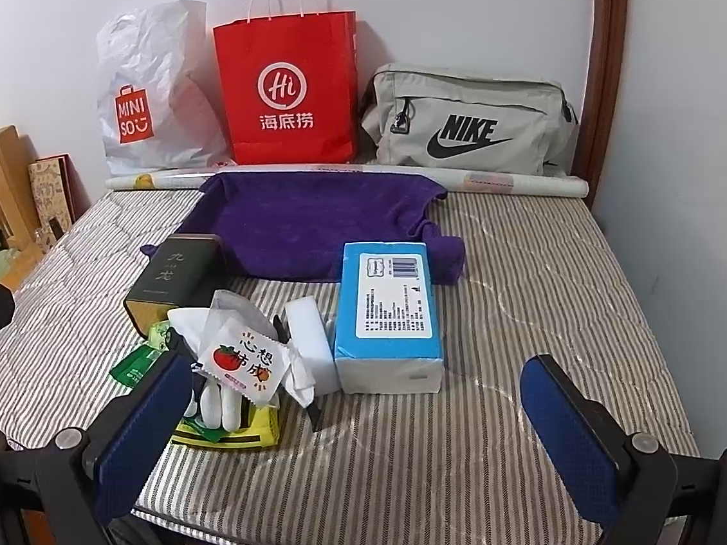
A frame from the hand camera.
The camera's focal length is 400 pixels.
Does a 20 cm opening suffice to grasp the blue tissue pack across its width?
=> yes
